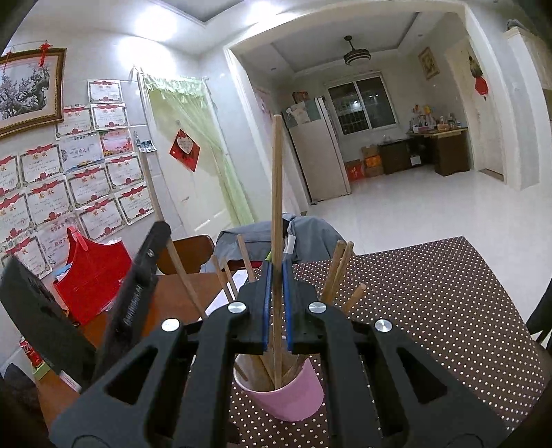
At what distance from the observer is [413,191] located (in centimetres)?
249.5

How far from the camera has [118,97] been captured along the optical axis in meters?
0.91

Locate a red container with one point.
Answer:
(92, 272)

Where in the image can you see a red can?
(30, 352)

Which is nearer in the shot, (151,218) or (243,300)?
(243,300)

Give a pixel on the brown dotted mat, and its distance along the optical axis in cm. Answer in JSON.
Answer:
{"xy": [431, 303], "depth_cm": 27.5}

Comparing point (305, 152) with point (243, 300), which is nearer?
point (243, 300)

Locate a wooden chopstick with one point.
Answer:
(276, 193)

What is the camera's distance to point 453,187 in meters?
2.10

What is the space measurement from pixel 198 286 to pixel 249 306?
571 millimetres

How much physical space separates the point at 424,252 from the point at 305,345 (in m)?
0.49

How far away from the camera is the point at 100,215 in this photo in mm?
804

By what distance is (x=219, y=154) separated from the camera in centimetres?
198.9

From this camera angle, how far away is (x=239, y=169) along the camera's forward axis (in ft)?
6.94

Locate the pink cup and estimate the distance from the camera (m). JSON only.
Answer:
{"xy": [290, 396], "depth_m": 0.144}

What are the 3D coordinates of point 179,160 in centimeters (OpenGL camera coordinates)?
(-76.4, 43.6, -154.9)

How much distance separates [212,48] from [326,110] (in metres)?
1.84

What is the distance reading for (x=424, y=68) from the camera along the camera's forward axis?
245.5 cm

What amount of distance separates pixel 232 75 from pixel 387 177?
10.265ft

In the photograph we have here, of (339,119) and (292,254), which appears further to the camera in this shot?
(339,119)

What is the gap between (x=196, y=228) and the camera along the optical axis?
5.050ft

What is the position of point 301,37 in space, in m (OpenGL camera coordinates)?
(0.333, 2.294, -2.021)
